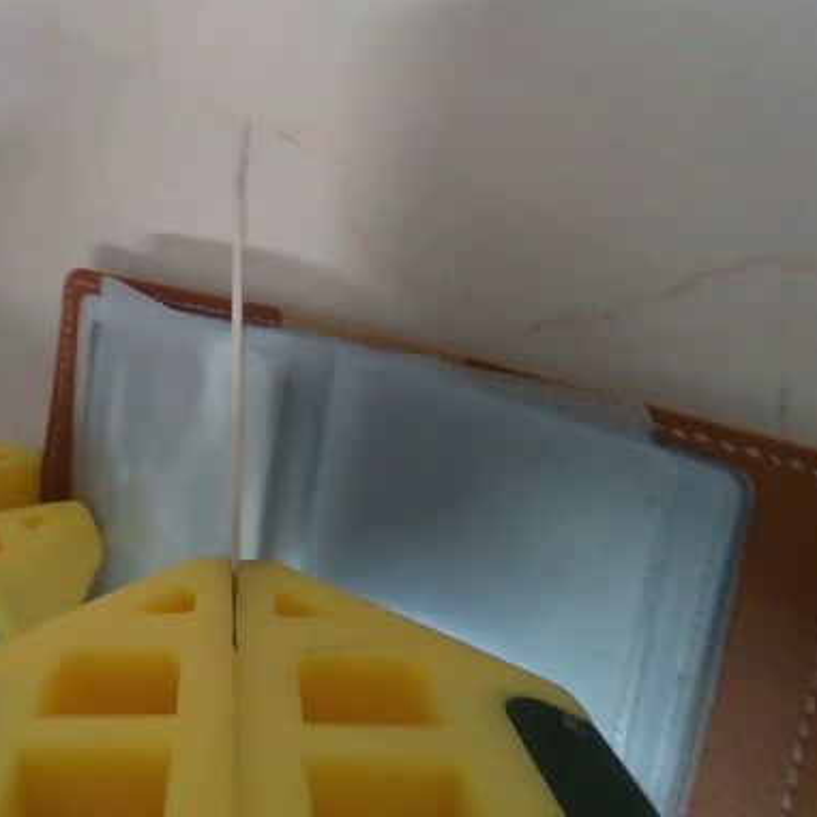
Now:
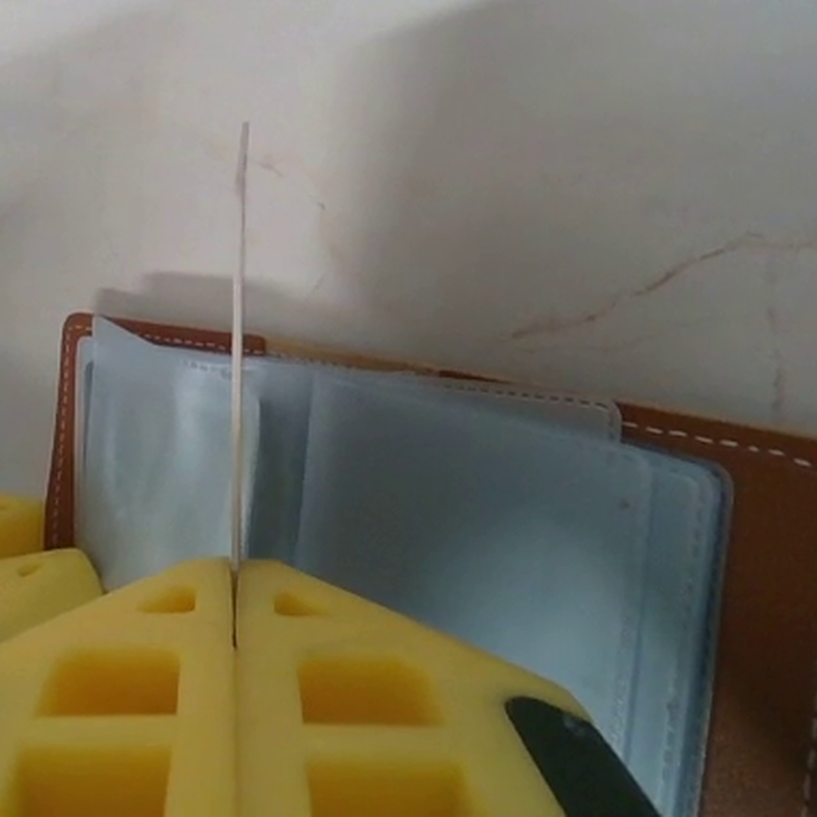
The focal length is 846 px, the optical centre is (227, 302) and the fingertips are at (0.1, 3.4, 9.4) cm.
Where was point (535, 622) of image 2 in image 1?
[549, 606]
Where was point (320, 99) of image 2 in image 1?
[343, 73]
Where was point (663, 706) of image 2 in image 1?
[671, 680]
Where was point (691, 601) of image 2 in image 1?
[705, 590]
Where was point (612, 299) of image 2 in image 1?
[632, 300]
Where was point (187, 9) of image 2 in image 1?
out of view
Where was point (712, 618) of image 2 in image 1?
[725, 607]
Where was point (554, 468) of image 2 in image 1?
[577, 459]
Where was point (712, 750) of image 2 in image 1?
[714, 721]
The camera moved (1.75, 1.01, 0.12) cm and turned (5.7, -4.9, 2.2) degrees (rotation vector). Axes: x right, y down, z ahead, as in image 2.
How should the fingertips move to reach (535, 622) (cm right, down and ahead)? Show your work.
In image 1: (549, 606)
Lens distortion: small
Corrected for the turn = (549, 606) rotated by (-5.7, 4.9, -2.2) degrees = (665, 704)
Disparity in x = 665 - 535 = 130 px
Pixels from centre = 665 - 227 = 438 px
Depth = (focal length * move right - pixels from centre * move ahead) / disparity = (846 * 1.75 - 438 * 0.12) / 130 = (1480.5 - 52.56) / 130 = 1427.94 / 130 = 11.0 cm
Right of the camera = (x - centre x) * depth / focal length = (535 - 227) * 11.0 / 846 = 4.0 cm
Down from the camera = (y - centre y) * depth / focal length = (622 - 302) * 11.0 / 846 = 4.2 cm
From the fingertips = (right, down, depth) - fingertips = (4.0, 4.2, 11.0) - (0.1, 3.4, 9.4) = (3.9, 0.8, 1.6) cm
Would the fingertips close on that exact spot? maybe
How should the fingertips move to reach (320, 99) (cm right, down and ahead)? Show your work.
In image 1: (343, 73)
Lens distortion: small
Corrected for the turn = (343, 73) rotated by (-5.7, 4.9, -2.2) degrees = (407, 153)
Disparity in x = 407 - 320 = 87 px
Pixels from centre = 407 - 227 = 180 px
Depth = (focal length * move right - pixels from centre * move ahead) / disparity = (846 * 1.75 - 180 * 0.12) / 87 = (1480.5 - 21.6) / 87 = 1458.9 / 87 = 16.8 cm
Right of the camera = (x - centre x) * depth / focal length = (320 - 227) * 16.8 / 846 = 1.8 cm
Down from the camera = (y - centre y) * depth / focal length = (99 - 302) * 16.8 / 846 = -4.0 cm
From the fingertips = (right, down, depth) - fingertips = (1.8, -4.0, 16.8) - (0.1, 3.4, 9.4) = (1.7, -7.4, 7.4) cm
Would the fingertips close on that exact spot? no
